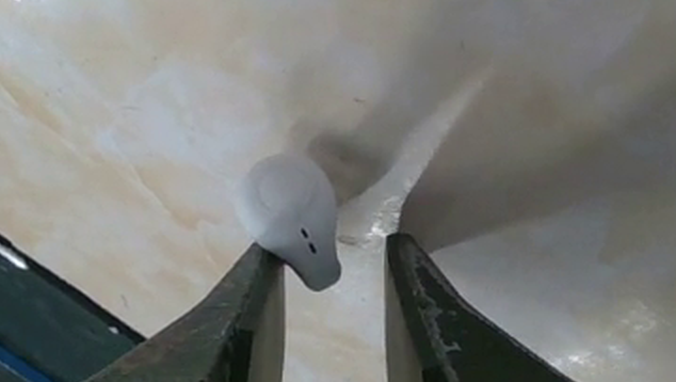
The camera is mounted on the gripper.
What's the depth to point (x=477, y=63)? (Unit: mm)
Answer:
115 mm
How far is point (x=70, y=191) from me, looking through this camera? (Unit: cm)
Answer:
19.0 cm
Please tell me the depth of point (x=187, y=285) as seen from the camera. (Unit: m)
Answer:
0.198 m
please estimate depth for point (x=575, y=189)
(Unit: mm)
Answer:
125 mm
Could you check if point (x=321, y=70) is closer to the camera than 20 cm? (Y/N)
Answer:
Y
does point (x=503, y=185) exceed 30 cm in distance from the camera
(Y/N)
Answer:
N
